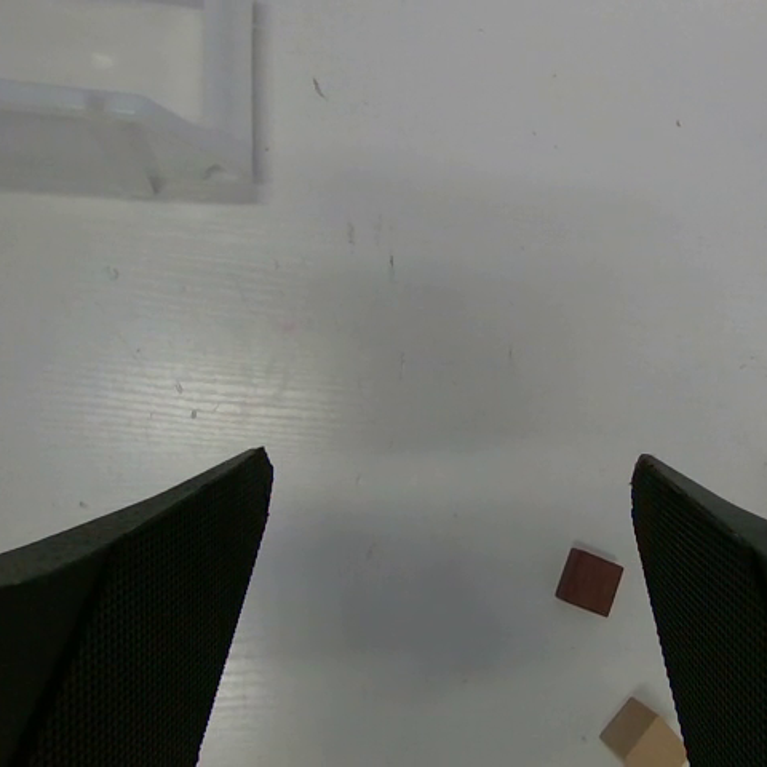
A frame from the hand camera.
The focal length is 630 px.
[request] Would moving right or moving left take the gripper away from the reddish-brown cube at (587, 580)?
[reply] Left.
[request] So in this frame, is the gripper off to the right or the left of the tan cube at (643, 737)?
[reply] Left.
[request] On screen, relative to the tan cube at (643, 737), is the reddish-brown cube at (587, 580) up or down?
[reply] Up.
